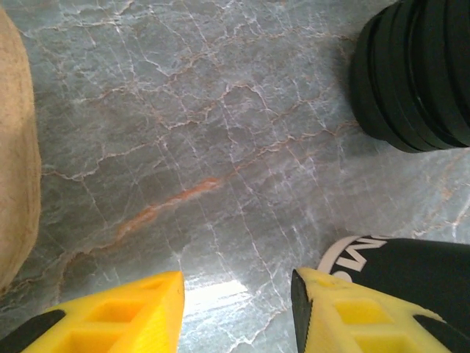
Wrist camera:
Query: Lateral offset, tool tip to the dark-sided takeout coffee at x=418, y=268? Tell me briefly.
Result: Close to 79 mm right.
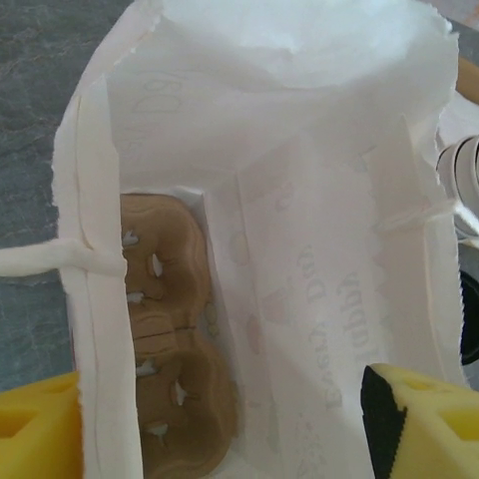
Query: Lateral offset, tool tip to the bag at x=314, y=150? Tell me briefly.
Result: Close to 36 mm right.
